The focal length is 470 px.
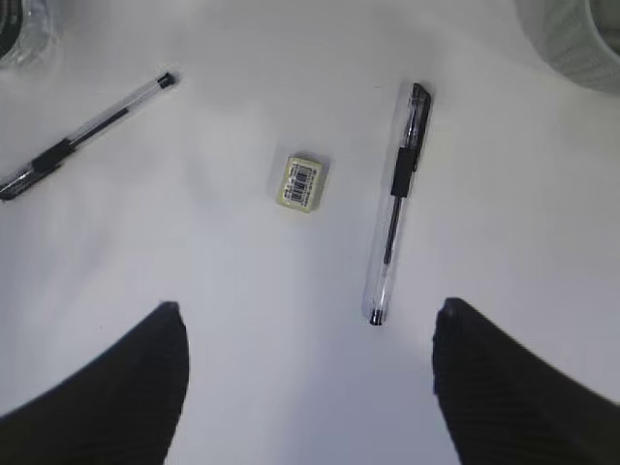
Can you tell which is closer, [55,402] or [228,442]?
[55,402]

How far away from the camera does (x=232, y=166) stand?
0.313m

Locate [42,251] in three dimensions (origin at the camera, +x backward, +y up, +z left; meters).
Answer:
(-0.339, -0.026, 0.191)

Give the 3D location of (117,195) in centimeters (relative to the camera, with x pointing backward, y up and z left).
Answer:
(-32.7, 1.3, 13.3)

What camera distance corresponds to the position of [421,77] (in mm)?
292

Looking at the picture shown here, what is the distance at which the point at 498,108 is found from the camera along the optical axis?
0.286 meters

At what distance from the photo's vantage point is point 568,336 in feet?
0.953

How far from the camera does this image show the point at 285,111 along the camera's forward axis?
0.306 m

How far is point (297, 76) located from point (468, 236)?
14.7cm

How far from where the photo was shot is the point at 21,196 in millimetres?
337

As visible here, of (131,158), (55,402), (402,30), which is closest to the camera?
(55,402)

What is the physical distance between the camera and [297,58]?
0.302m

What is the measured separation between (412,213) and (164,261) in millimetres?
169

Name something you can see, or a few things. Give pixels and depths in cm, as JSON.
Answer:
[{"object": "eraser", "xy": [303, 183], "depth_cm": 29.5}]

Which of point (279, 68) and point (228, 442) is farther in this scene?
point (228, 442)

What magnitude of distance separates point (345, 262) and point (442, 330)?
19.7cm

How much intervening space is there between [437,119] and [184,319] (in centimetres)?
21.2

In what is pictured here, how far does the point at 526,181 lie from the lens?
0.942 ft
